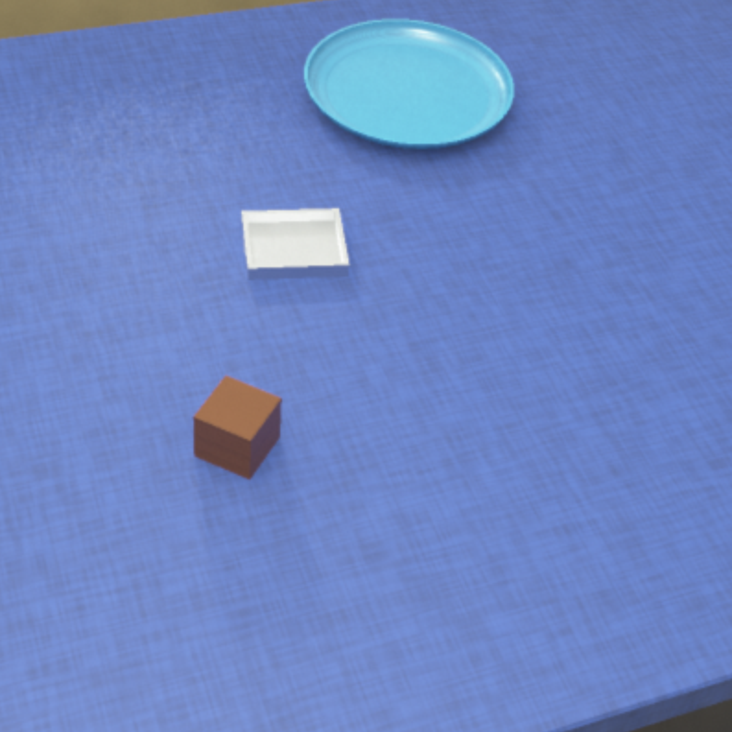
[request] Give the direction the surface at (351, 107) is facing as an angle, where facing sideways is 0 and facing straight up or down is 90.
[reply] Approx. 90 deg
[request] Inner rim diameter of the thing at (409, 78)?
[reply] Approx. 0.164m
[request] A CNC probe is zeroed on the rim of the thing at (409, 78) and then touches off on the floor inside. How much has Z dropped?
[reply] Approx. 0.013m
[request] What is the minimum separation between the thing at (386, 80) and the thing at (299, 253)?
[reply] Approx. 0.083m
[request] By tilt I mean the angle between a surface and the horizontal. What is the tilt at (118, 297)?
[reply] Approx. 0 deg
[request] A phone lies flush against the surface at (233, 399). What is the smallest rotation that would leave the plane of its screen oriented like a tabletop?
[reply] Approx. 0 deg
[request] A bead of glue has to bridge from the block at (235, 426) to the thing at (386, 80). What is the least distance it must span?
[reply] Approx. 0.287m
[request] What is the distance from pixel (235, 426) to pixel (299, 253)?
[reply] Approx. 0.199m
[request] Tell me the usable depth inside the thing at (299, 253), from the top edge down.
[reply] Approx. 0.008m
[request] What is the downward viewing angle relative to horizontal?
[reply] Approx. 47 deg
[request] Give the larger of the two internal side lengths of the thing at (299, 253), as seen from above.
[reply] Approx. 0.063m
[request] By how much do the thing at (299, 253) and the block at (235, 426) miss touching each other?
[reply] Approx. 0.125m
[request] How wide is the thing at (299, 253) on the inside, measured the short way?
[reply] Approx. 0.053m
